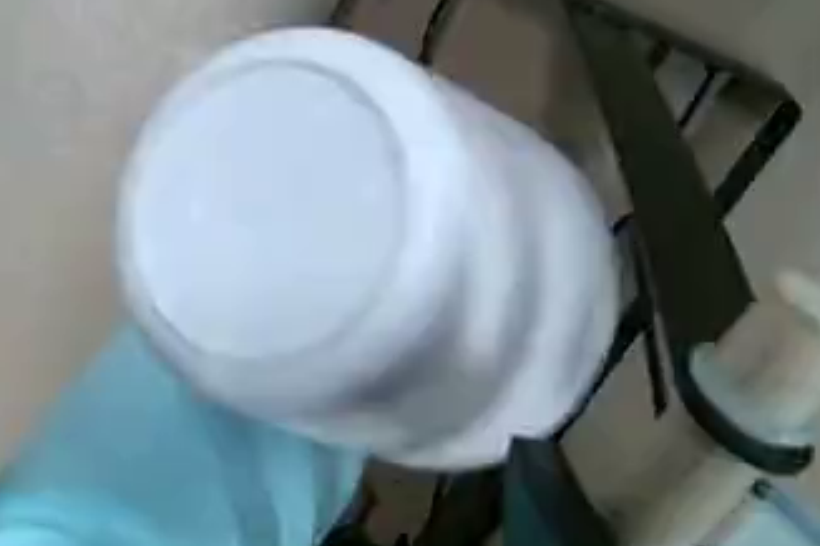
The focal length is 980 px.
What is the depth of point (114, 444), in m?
0.182
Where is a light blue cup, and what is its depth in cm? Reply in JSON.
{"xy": [157, 517], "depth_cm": 17.4}
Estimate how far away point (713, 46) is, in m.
0.280
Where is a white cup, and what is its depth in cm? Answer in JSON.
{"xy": [363, 257], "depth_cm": 15.7}
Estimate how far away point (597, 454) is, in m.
0.341
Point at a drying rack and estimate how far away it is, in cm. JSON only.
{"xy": [692, 290], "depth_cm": 14.3}
